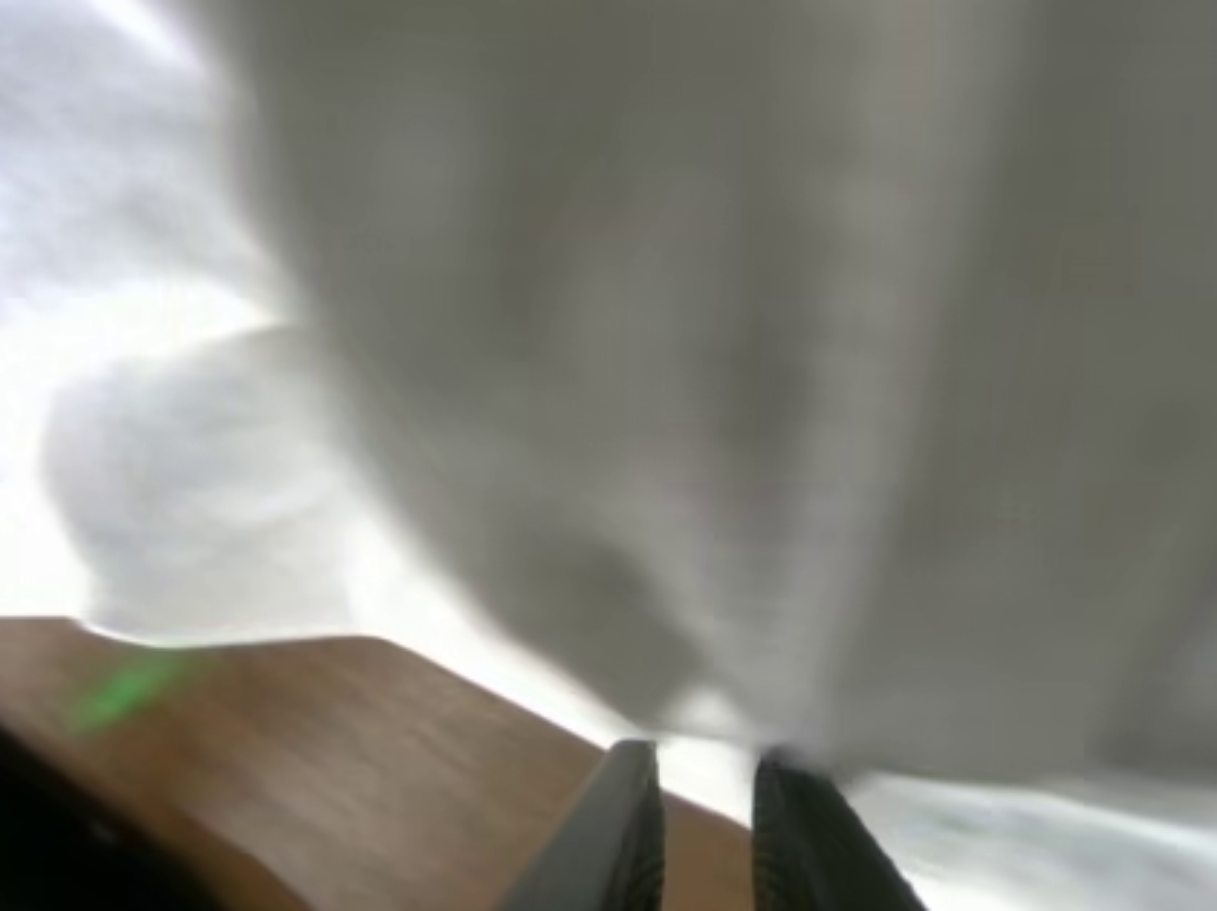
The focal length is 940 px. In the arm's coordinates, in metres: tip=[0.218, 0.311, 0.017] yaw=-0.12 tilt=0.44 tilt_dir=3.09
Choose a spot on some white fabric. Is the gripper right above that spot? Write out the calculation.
White fabric: at (949, 313)
Going straight down, the gripper lands at: (789, 653)
Error right in the picture ~ 0.014 m
Error up in the picture ~ 0.045 m
Picture right, in the arm's axes = (cos(yaw), sin(yaw)) = (cos(-0.12), sin(-0.12)) = (0.993, -0.120)
Picture up, in the arm's axes = (-sin(yaw), cos(yaw)) = (0.120, 0.993)
Move = error right * picture right + error up * picture up = 0.014 * (0.993, -0.120) + 0.045 * (0.120, 0.993) = (0.019, 0.043) m
Target = tip + move = (0.218, 0.311) + (0.019, 0.043) = (0.237, 0.354) m
Distance to move = sqrt(0.019**2 + 0.043**2) = 0.047 m
Lined up (within 0.02 m)? 0.047 >= 0.02, so no
